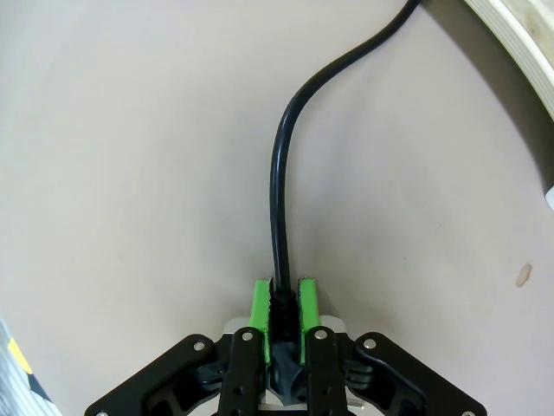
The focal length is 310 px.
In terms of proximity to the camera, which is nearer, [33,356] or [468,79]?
[468,79]

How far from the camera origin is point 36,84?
0.589 feet

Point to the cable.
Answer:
(281,173)

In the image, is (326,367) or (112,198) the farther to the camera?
(112,198)

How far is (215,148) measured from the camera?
6.46 inches

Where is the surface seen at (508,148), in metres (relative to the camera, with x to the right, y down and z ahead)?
(0.135, -0.039, 0.146)

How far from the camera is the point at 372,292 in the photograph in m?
0.156

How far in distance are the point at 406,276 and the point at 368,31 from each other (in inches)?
5.46

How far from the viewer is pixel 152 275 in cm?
16.9

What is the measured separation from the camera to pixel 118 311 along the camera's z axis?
0.172 m

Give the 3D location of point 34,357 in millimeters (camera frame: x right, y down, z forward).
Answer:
(-203, 119, 184)

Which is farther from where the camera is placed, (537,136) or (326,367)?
(537,136)

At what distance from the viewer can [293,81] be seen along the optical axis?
159 millimetres

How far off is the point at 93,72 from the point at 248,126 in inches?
4.83

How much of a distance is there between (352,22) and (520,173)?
0.437 ft

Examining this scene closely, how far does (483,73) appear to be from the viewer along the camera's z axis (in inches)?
5.75

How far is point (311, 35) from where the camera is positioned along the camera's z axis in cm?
15.8

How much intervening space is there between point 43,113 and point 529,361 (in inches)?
15.26
